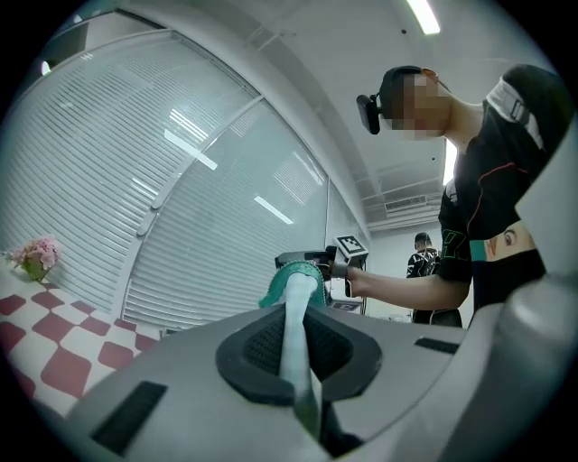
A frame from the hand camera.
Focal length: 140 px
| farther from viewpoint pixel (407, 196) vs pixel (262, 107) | Pixel (407, 196). |
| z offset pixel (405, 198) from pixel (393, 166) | 0.440 m. |
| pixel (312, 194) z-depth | 1.149 m. |
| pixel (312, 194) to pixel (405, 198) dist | 2.736 m. |
